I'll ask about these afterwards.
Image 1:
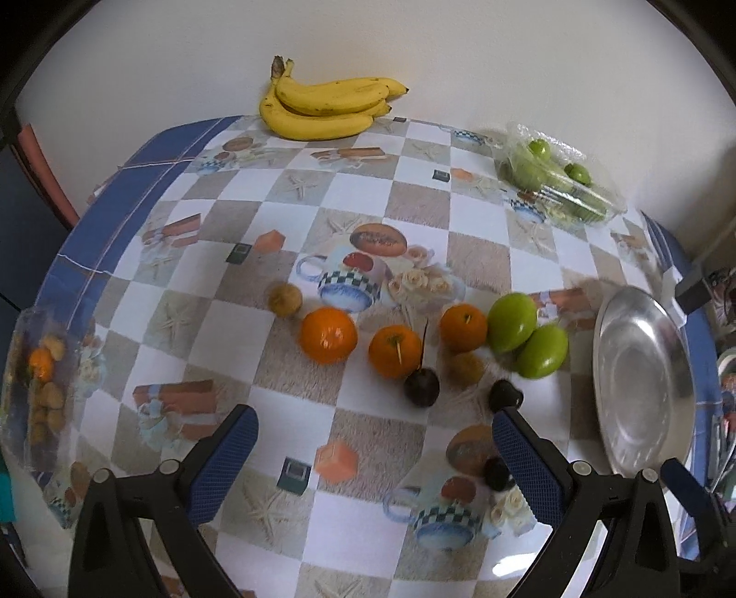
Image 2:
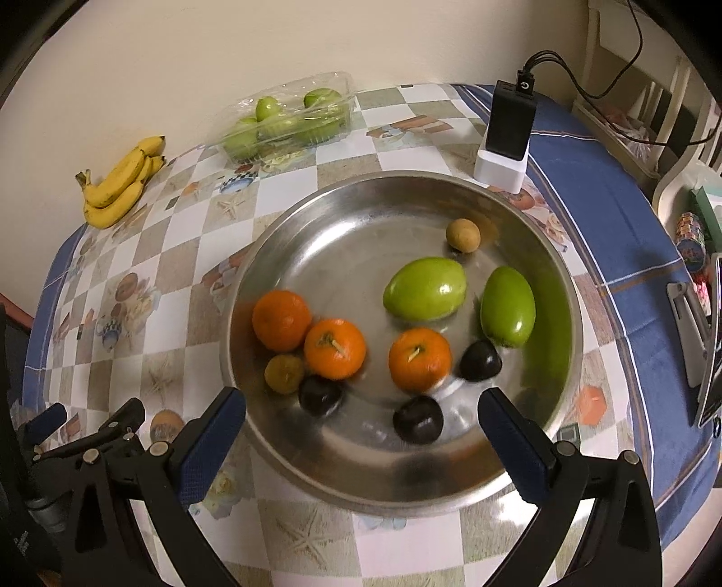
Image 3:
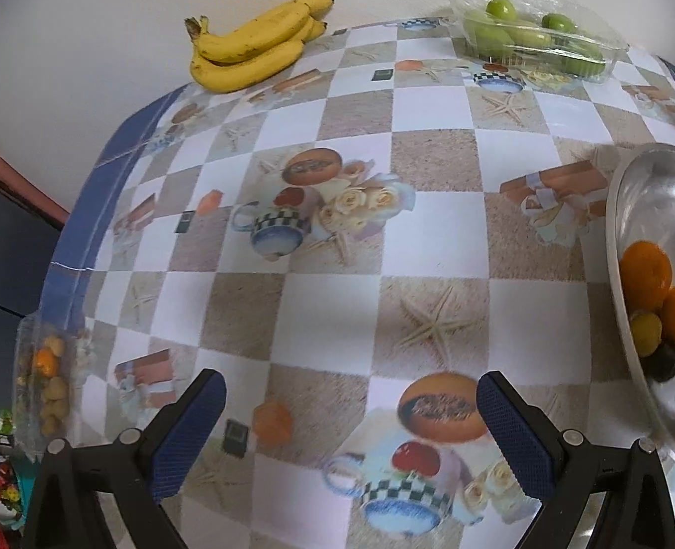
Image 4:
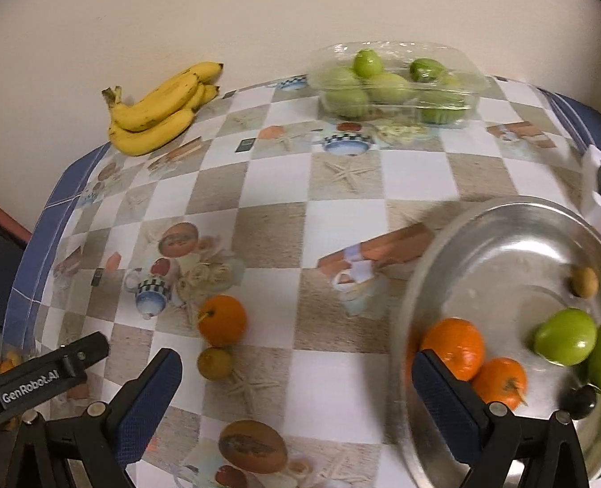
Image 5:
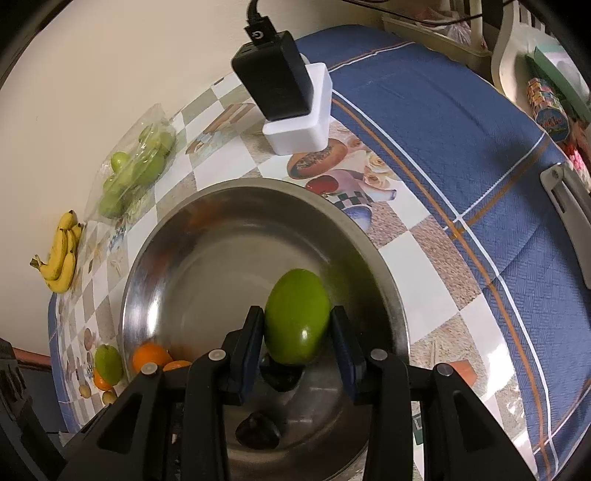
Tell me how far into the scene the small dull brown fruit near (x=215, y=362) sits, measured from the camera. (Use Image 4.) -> 6.6in
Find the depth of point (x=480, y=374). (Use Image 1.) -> 7.5in
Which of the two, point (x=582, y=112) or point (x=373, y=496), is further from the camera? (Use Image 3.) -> Point (x=582, y=112)
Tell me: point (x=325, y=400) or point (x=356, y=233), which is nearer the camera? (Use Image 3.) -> Point (x=325, y=400)
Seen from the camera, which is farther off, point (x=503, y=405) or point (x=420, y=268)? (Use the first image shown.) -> Point (x=420, y=268)
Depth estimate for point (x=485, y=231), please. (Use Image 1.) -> 10.6in
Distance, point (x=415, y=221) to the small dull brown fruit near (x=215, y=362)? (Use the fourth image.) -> 7.2in
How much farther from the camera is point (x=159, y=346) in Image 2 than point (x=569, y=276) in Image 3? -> 2.6in
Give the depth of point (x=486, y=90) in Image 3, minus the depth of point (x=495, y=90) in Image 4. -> -2.0in
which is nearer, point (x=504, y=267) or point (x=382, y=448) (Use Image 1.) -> Point (x=382, y=448)
